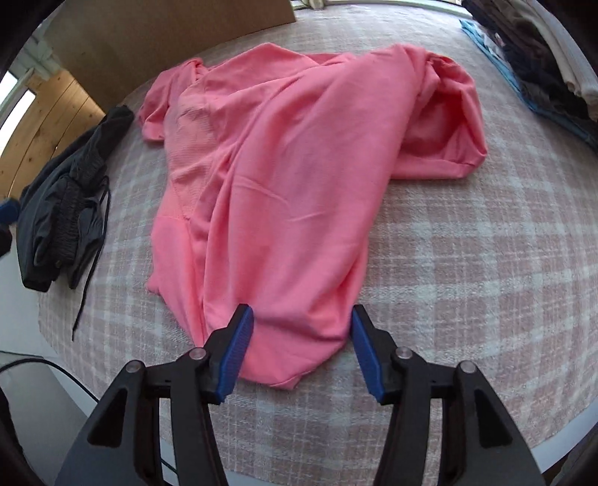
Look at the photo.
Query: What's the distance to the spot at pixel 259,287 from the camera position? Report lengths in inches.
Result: 4.9 in, roughly.
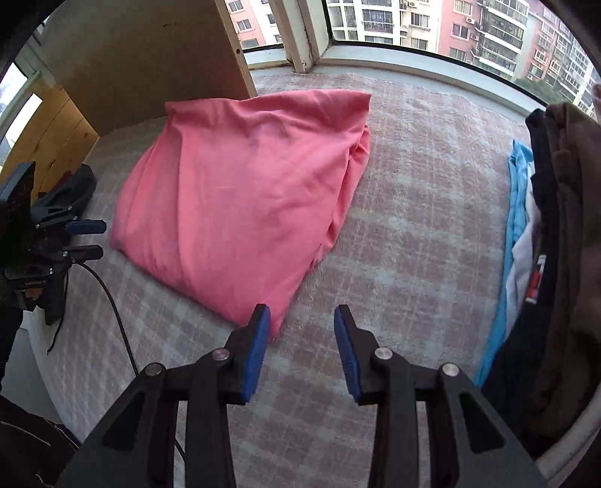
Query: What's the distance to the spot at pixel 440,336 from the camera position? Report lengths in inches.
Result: 5.4 in, roughly.
